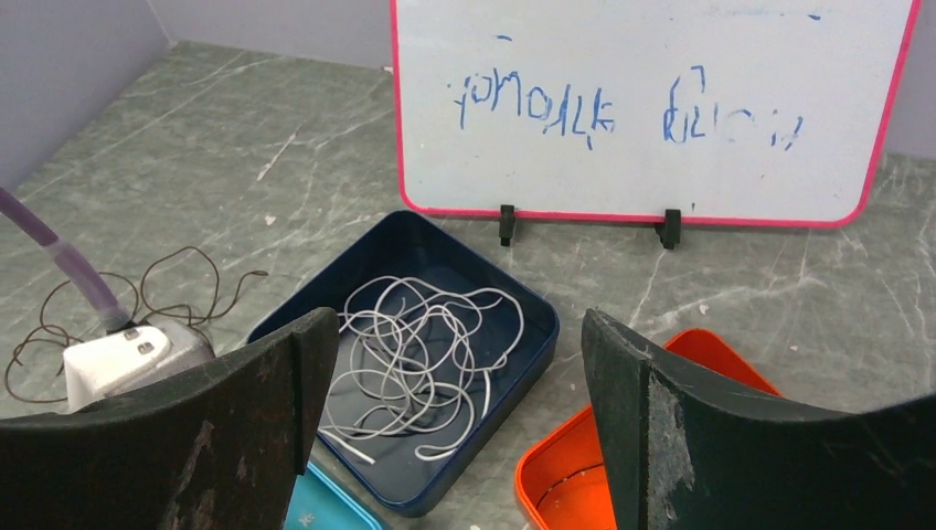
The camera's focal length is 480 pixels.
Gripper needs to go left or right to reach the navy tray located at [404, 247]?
left

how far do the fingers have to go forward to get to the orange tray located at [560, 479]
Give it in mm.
21

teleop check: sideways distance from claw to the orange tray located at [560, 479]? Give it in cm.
6.6 right

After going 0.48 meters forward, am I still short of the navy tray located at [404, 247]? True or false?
False.

